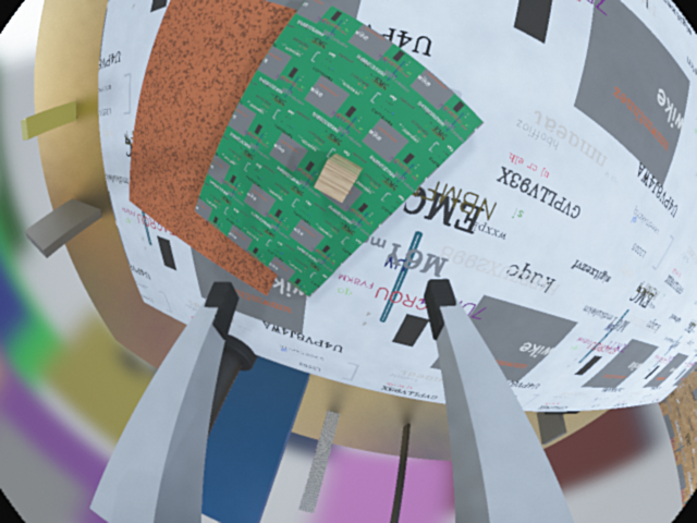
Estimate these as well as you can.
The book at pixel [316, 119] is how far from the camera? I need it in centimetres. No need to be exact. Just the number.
18

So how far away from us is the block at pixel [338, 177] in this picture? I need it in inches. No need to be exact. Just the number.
7

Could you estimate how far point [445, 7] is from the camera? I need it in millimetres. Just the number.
118

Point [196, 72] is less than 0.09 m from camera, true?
No

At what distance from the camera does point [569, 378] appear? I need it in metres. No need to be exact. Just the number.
0.32

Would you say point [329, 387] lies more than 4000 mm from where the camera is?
No

